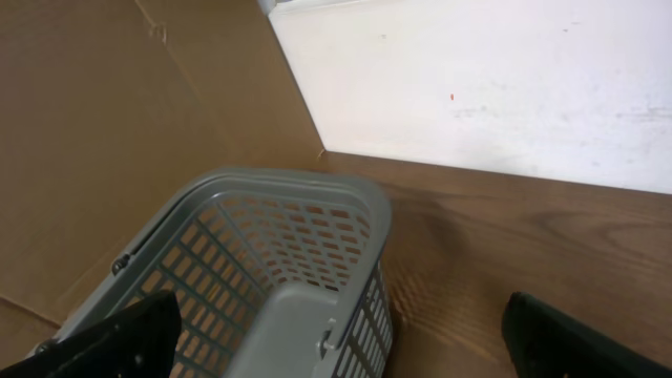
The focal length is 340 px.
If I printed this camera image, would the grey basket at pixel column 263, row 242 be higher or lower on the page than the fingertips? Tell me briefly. The grey basket at pixel column 263, row 242 is higher in the camera image.
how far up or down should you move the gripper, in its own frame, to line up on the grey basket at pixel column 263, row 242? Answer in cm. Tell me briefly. Move the gripper 22.9 cm down.
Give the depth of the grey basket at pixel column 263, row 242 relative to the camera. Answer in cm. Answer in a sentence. The range from the camera to the grey basket at pixel column 263, row 242 is 52.0 cm.
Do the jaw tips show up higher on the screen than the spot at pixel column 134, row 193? No.
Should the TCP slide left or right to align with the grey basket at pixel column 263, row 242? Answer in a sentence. From the hand's current position, the grey basket at pixel column 263, row 242 is to the left.
